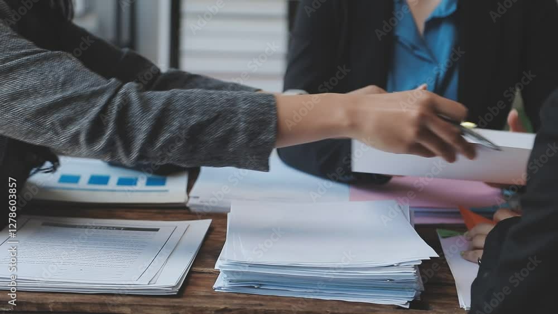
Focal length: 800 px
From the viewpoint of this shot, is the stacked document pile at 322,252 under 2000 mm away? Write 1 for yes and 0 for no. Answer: 1
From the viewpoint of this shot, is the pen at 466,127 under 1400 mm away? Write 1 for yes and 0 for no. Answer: 1
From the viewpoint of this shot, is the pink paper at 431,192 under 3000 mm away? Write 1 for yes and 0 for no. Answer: 1
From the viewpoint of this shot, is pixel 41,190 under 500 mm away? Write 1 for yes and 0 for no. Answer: 0
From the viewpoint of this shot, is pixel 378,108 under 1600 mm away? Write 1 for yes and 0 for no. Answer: 1
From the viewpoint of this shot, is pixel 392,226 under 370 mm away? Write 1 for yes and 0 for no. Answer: 0
